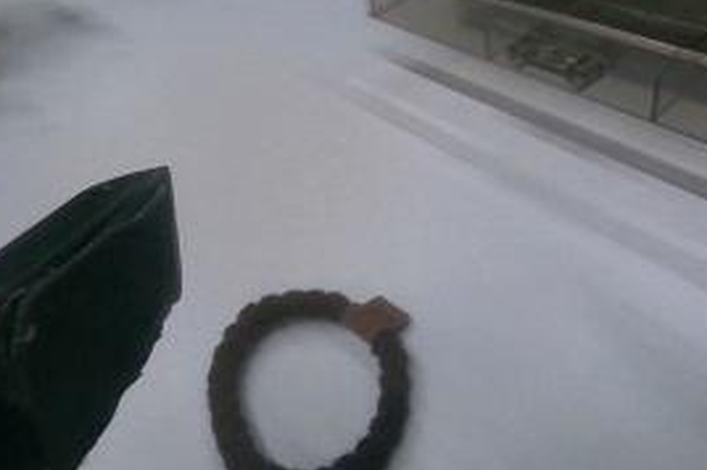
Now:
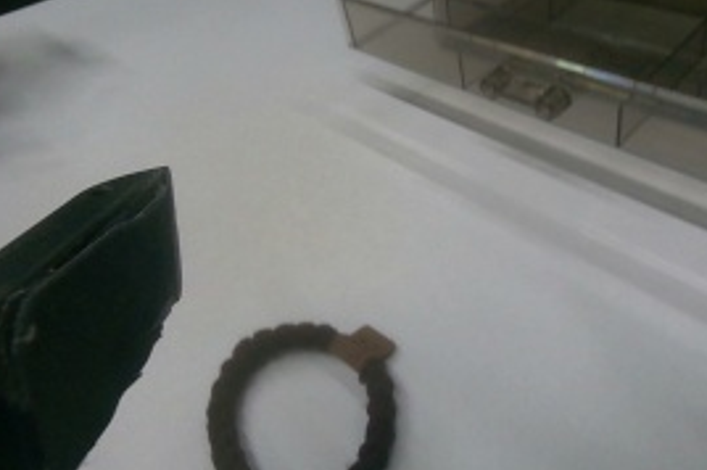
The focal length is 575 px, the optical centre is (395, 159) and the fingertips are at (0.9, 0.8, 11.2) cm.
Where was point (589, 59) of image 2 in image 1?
[626, 26]
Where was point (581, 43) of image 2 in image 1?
[614, 16]
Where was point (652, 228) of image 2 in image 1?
[682, 209]
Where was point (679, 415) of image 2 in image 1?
[700, 400]
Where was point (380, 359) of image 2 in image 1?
[393, 332]
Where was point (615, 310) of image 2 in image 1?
[642, 290]
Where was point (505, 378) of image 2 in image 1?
[525, 356]
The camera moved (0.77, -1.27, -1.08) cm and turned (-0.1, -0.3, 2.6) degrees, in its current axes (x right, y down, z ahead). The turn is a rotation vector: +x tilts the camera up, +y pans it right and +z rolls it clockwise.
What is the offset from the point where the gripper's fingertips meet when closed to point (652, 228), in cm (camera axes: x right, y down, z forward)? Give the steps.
Same point in image 1: (682, 209)
Lens distortion: small
Without the rotation = (682, 209) rotated by (0.1, 0.3, -2.6) degrees = (688, 195)
Disparity in x = 688 − 652 = 36 px
Pixels from centre = 688 − 395 = 293 px
Depth = (focal length × move right − pixels from centre × move ahead) / disparity = (575 × 0.77 − 293 × (-1.08)) / 36 = (442.75 − (-316.44)) / 36 = 759.19 / 36 = 21.1 cm
Right of the camera = (x − centre x) × depth / focal length = (652 − 395) × 21.1 / 575 = 9.4 cm
Down from the camera = (y − centre y) × depth / focal length = (228 − 159) × 21.1 / 575 = 2.5 cm
Offset = (right, down, depth) − fingertips = (9.4, 2.5, 21.1) − (0.9, 0.8, 11.2) = (8.5, 1.7, 9.9) cm
Would closing now pinch that exact spot? no
